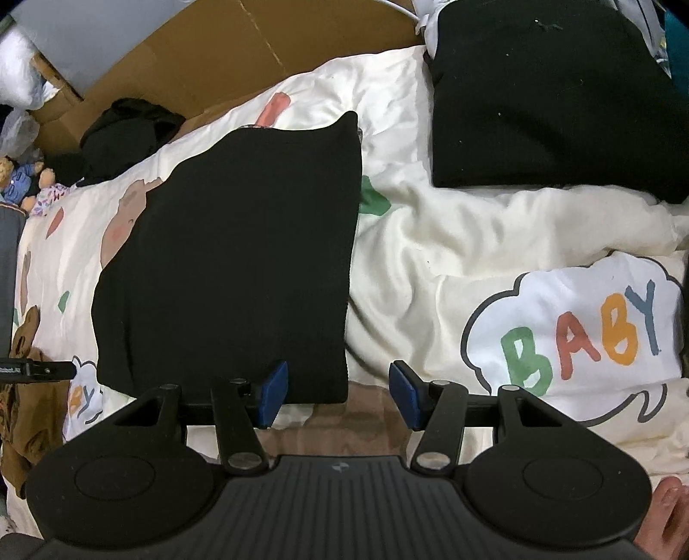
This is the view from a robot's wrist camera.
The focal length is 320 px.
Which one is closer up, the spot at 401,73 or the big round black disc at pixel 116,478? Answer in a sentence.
The spot at 401,73 and the big round black disc at pixel 116,478 differ in depth, and the closer of them is the big round black disc at pixel 116,478.
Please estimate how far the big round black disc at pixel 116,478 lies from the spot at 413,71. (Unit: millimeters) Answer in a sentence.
Taking depth into account, the big round black disc at pixel 116,478 and the spot at 413,71 are 408 mm apart.
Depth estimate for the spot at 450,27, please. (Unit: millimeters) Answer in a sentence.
The spot at 450,27 has a depth from the camera of 233 mm.
